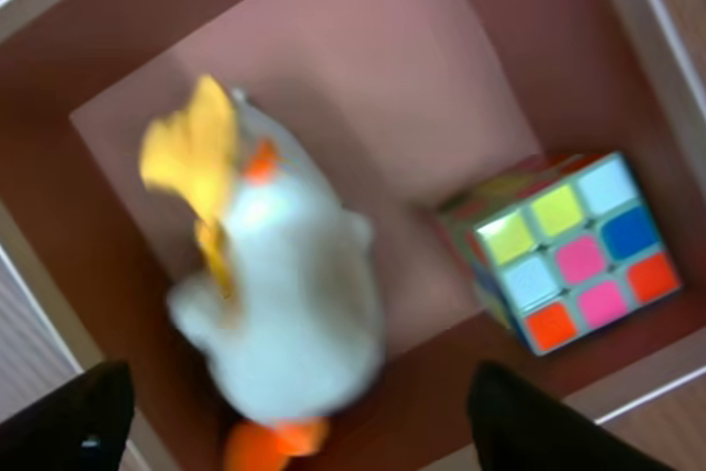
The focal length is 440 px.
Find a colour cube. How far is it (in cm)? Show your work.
Pixel: (551, 231)
Edges: (518, 165), (599, 327)
Apparent span = √((599 − 518)² + (327 − 165)²) = 181 px
True span ≈ 7.3 cm
Depth = focal length × true span / apparent span = 440 × 7.3 / 181 = 17.7 cm
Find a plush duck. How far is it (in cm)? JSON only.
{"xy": [277, 313], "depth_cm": 15.5}
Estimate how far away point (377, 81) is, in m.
0.208
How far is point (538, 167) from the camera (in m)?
0.189
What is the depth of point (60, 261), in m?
0.151
